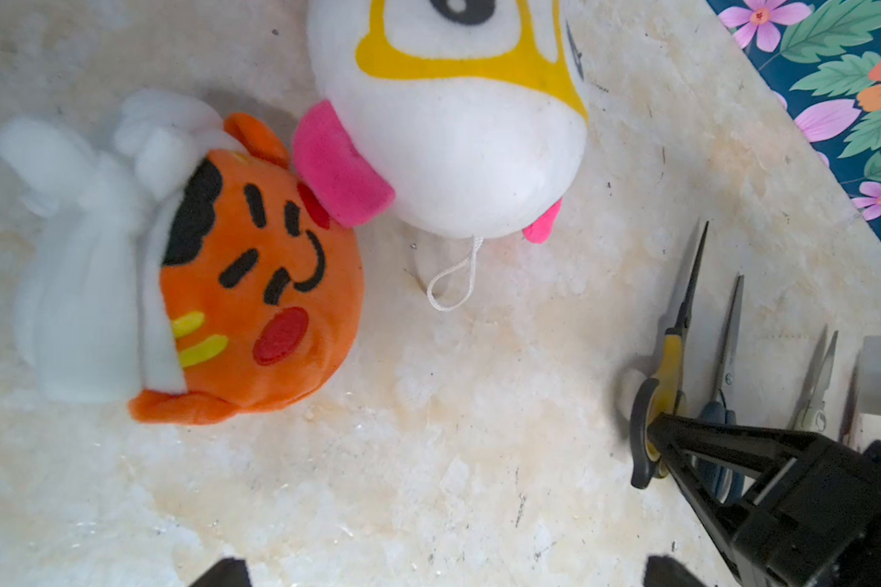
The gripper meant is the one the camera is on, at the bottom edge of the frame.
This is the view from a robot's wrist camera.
Relative to the jaws and in their own frame, the orange plush at (252, 290) is 60 mm left, 45 mm up and 55 mm forward.
